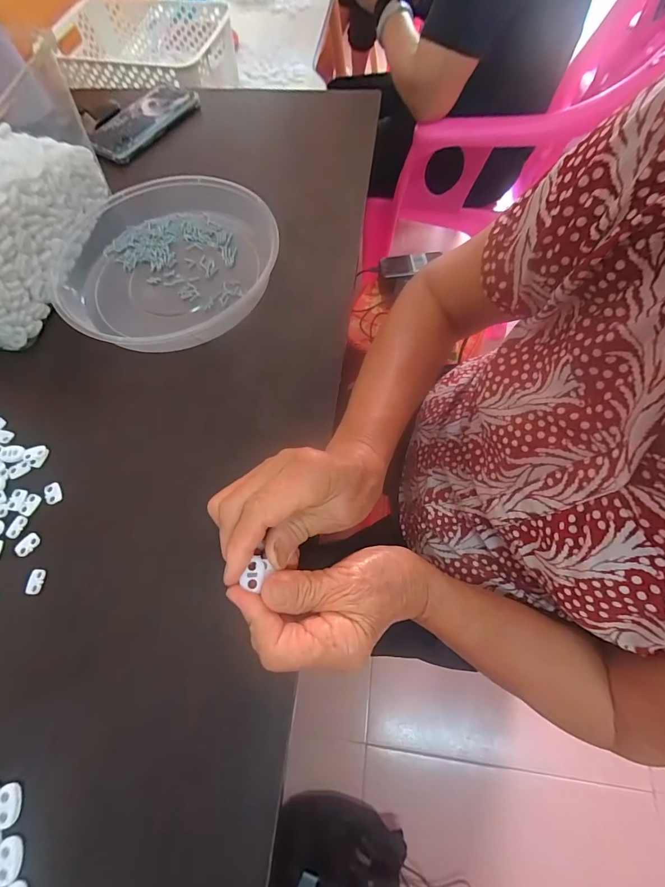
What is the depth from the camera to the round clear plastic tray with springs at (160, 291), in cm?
41.1
